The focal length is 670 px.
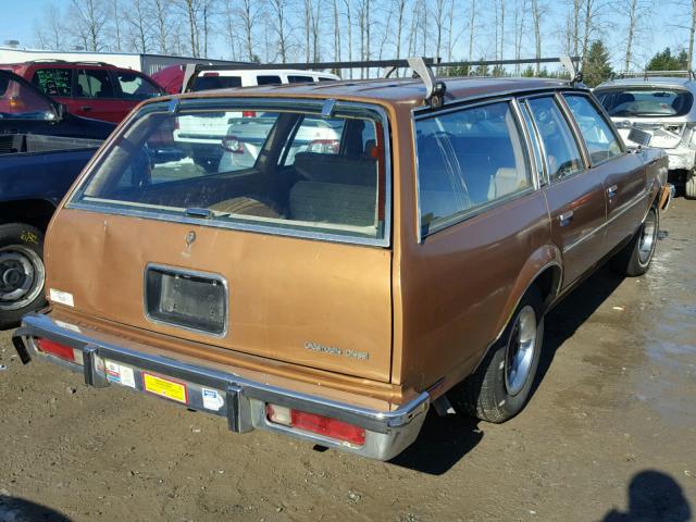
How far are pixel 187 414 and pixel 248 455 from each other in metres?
0.53

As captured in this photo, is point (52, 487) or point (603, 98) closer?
point (52, 487)

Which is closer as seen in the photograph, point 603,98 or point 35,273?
point 35,273

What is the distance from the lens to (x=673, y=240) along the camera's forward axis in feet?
25.0

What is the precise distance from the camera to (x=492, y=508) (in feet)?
9.45

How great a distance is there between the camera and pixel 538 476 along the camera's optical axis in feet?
10.2

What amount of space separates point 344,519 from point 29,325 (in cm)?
170

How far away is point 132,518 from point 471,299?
1667mm

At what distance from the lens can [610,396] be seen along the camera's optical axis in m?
3.89

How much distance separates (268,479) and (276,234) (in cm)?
119

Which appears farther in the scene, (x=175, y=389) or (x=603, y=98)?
(x=603, y=98)

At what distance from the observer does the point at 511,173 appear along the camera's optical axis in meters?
3.46

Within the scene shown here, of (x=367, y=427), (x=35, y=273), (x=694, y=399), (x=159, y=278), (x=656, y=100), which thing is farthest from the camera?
(x=656, y=100)

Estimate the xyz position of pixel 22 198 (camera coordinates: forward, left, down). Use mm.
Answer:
(4523, 2186, -420)

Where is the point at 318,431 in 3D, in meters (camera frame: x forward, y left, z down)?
(2.50, 0.11, 0.63)

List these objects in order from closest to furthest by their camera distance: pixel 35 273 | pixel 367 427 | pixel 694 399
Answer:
1. pixel 367 427
2. pixel 694 399
3. pixel 35 273

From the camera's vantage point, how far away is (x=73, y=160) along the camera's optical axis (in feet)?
15.8

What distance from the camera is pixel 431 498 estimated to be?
2943mm

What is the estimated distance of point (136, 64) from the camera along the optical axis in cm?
2166

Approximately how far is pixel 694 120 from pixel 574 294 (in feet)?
17.3

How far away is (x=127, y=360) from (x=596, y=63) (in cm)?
2489

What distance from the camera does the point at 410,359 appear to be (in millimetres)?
2428

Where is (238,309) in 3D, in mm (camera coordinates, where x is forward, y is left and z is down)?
(2666, 432, 191)
